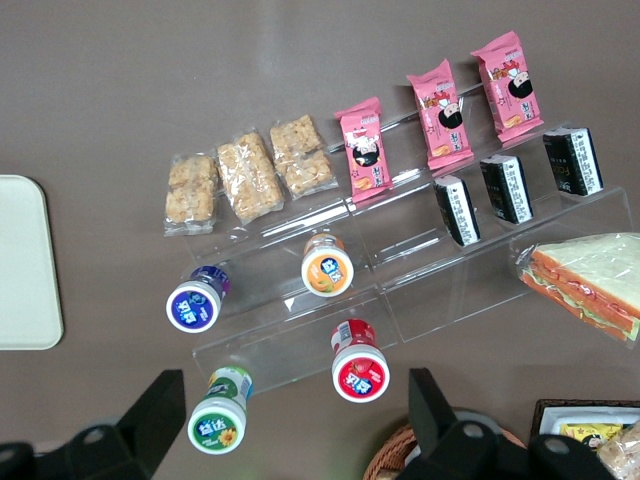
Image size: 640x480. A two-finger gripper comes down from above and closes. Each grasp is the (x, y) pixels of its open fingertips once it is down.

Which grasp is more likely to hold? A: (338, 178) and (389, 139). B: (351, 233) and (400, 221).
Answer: A

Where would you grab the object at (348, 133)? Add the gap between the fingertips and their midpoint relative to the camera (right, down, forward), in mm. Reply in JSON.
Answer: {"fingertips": [[339, 164], [389, 154]], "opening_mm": 68, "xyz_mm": [53, -109, 517]}

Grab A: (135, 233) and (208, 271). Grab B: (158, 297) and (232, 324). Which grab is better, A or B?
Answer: B

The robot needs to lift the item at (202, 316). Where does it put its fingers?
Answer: [[172, 279], [227, 319]]

